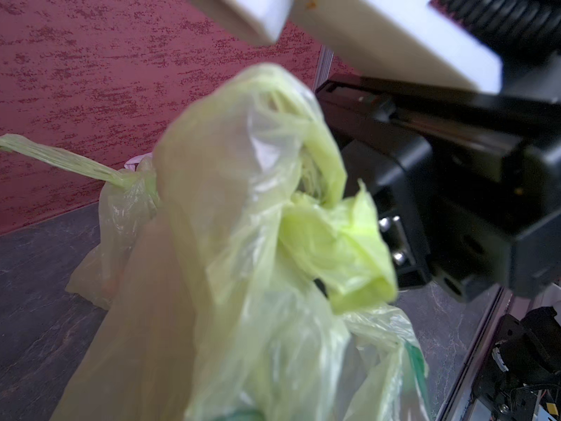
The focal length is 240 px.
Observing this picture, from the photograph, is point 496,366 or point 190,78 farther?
point 190,78

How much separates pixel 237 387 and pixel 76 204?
0.671 m

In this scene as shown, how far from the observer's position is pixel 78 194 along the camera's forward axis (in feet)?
1.710

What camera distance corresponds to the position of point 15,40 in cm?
33.4

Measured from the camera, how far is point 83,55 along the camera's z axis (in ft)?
1.296

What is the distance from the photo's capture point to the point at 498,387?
0.402 metres

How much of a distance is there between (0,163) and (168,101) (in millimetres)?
327

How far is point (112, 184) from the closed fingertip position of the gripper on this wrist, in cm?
31.5

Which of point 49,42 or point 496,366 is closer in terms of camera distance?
point 49,42

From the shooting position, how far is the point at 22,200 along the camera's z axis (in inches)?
17.91

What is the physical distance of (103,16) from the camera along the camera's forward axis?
385mm

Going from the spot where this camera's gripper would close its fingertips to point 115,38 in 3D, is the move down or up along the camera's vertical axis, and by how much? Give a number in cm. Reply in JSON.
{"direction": "up", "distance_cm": 34.5}

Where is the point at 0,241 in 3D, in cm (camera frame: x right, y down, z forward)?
(-55.5, 5.7, 43.5)

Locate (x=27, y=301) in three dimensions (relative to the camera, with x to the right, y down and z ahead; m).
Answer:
(-0.427, 0.143, 0.374)

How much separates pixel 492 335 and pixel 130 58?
0.865 metres

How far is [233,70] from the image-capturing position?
0.608 metres

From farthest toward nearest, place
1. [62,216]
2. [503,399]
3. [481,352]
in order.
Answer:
[62,216] > [481,352] > [503,399]

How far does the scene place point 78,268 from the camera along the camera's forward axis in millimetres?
346

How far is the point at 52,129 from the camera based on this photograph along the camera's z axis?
1.394 ft

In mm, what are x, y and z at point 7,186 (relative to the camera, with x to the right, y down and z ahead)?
(-529, -44, 426)

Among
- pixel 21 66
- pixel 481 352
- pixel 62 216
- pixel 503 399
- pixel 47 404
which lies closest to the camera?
pixel 47 404

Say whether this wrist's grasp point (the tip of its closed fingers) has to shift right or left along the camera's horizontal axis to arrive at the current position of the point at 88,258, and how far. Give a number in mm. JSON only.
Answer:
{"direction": "left", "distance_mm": 290}

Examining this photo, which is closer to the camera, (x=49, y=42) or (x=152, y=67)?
(x=49, y=42)

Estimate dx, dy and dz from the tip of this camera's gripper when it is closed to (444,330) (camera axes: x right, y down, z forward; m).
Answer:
(0.315, 0.164, 0.375)

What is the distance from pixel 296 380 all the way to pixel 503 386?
534 millimetres

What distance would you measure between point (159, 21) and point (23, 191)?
41.8 cm

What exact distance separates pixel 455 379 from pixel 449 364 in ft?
0.064
